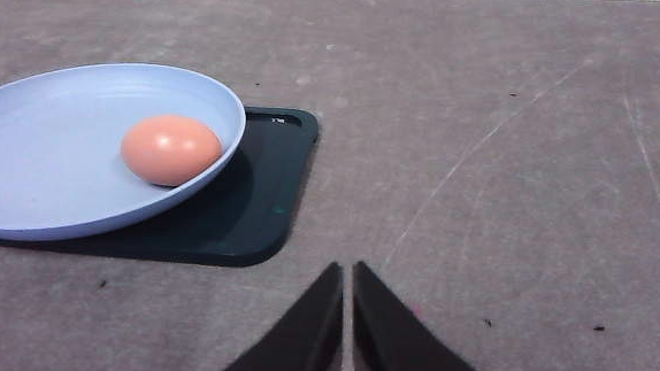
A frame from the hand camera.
Prompt: Pulling the pinkish-brown egg near (166,148) toward the side edge of the photo it's farthest from: left or right?
Response: right

Prompt: To hold on to the pinkish-brown egg near (166,148) for as long as possible while panning, which way should the camera go, left or right?
Response: left

